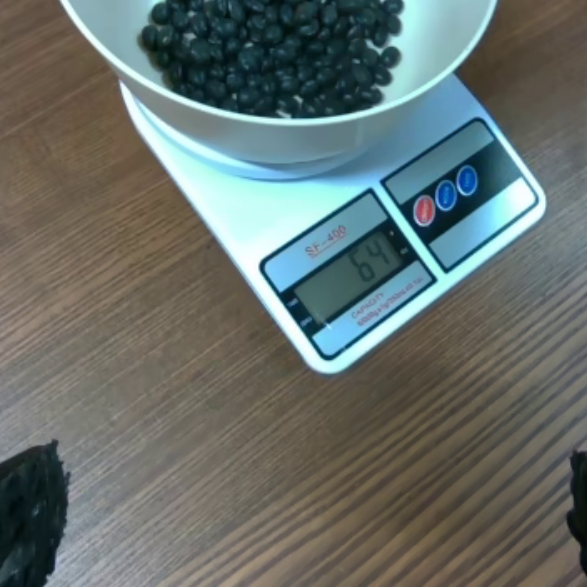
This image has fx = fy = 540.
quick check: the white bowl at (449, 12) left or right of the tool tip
right
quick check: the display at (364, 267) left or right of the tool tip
right
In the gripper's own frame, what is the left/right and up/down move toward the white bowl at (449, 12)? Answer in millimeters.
51 millimeters to the right, 77 millimeters up
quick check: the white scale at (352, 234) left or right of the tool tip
right
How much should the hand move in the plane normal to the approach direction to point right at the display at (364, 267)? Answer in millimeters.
16 millimeters to the right, 32 millimeters down
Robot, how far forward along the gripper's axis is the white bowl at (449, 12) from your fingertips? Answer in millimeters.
187 millimeters
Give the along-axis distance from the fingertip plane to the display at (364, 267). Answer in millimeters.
164 millimeters
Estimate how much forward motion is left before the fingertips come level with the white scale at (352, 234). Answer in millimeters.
172 millimeters
